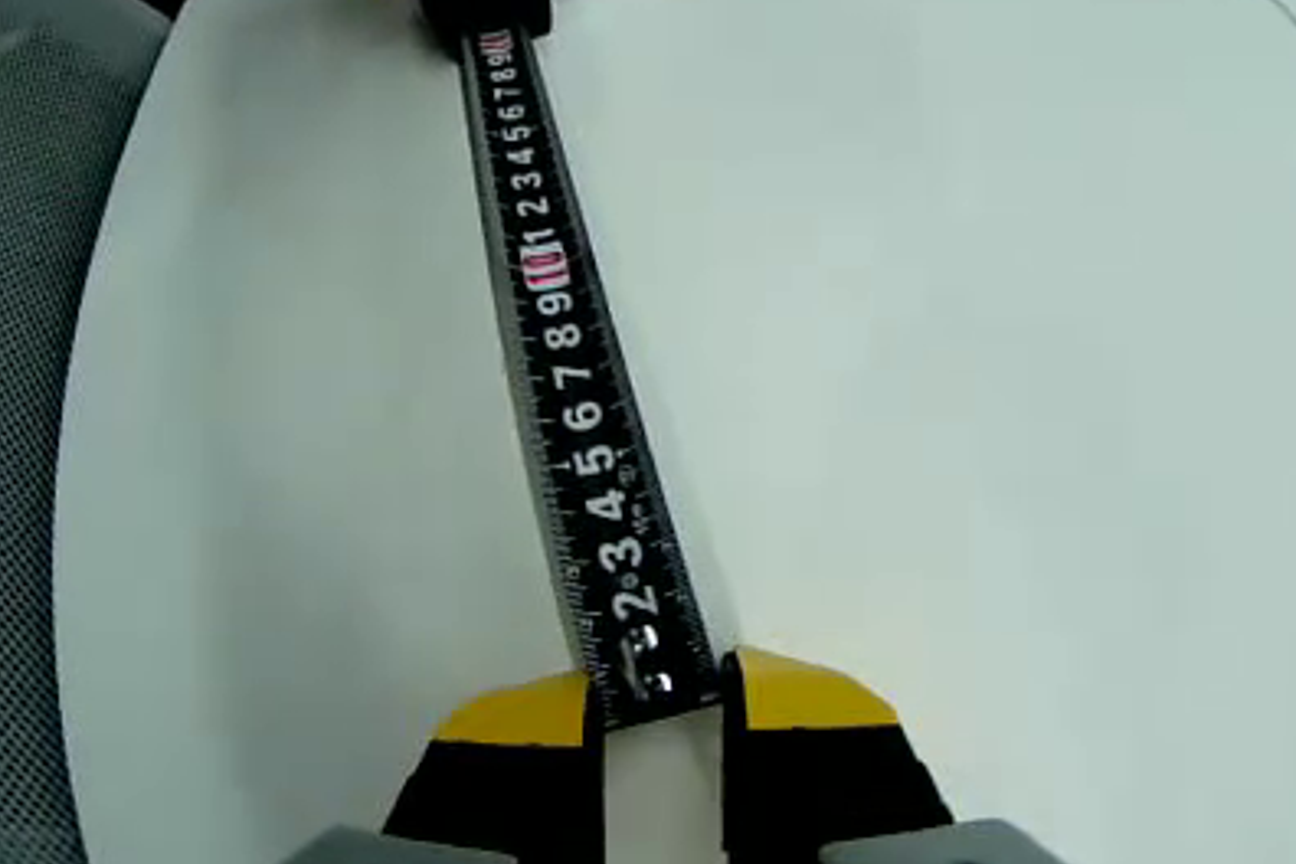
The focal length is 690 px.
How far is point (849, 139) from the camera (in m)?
0.19
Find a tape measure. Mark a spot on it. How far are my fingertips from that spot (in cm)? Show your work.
Where the fingertips would meet: at (694, 657), depth: about 12.5 cm
Tape measure: at (630, 603), depth: about 12.3 cm
Ahead = object depth - fingertip depth = 12.3 - 12.5 = -0.2 cm
Right of the fingertips: about -1.2 cm
Down from the fingertips: about -1.3 cm
Total distance = sqrt(ahead^2 + right^2 + down^2) = sqrt((-0.2)^2 + (-1.2)^2 + (-1.3)^2) = 1.8 cm
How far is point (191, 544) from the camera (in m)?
0.14
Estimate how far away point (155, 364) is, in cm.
17.2
